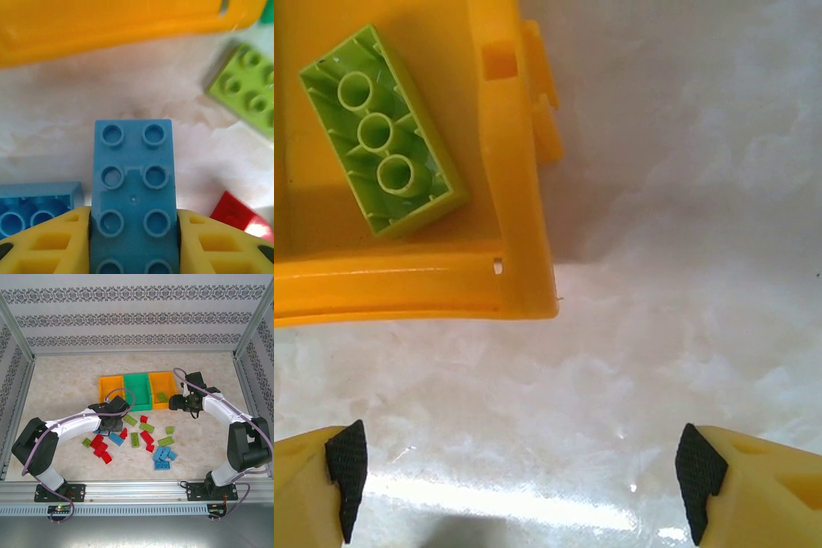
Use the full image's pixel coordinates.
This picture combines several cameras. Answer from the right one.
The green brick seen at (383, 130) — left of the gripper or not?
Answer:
Yes.
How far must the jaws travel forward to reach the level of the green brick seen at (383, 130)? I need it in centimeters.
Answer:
9.3
